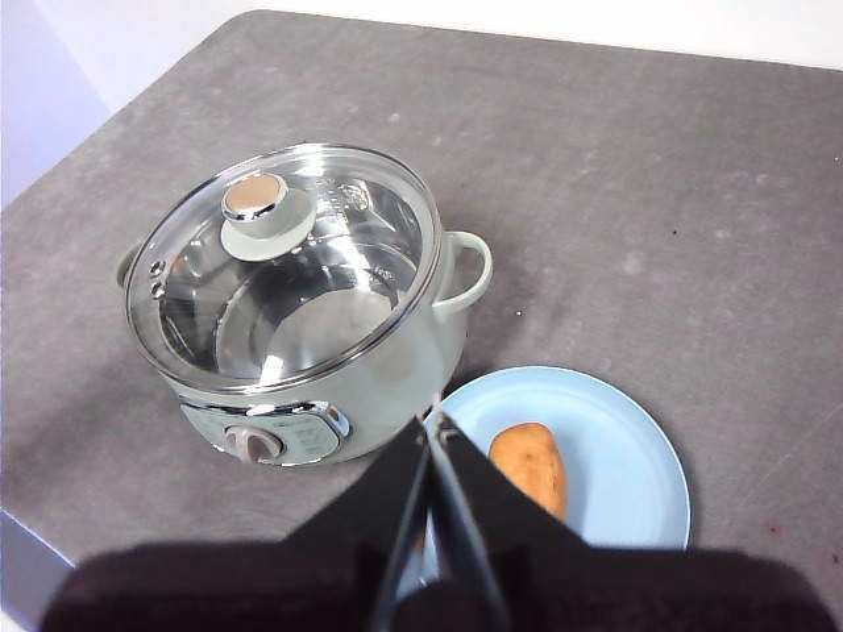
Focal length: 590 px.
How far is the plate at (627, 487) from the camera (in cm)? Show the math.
Physical size ≈ 17.5 cm
Edges: (495, 372), (688, 538)
Size in pixels = √((688 - 495)² + (538 - 372)²) = 255 px
Depth = focal length × physical size / size in pixels = 590 × 17.5 / 255 = 40.5 cm
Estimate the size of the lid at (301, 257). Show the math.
Physical size ≈ 23.8 cm
Edges: (139, 339), (430, 194)
Size in pixels = √((430 - 139)² + (339 - 194)²) = 325 px
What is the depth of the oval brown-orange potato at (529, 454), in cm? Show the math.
Physical size ≈ 5.8 cm
Edges: (507, 429), (565, 497)
Size in pixels = √((565 - 507)² + (497 - 429)²) = 89 px
Depth = focal length × physical size / size in pixels = 590 × 5.8 / 89 = 38.4 cm
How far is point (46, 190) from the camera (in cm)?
79.1
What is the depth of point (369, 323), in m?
0.53
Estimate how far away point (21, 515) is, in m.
0.50
